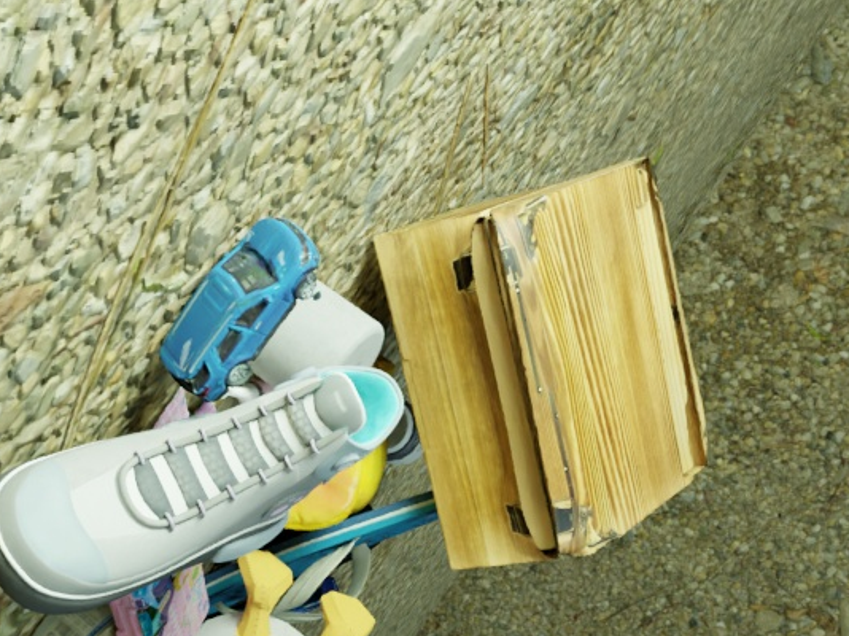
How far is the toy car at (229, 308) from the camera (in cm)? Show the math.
Edges: (297, 226), (180, 385)
Real size ≈ 11.7 cm
Size in the image = √((297 - 180)² + (385 - 226)²) = 197 px
Focal length ≈ 1460 px
Depth = focal length × real size / size in the image = 1460 × 11.7 / 197 = 86.7 cm
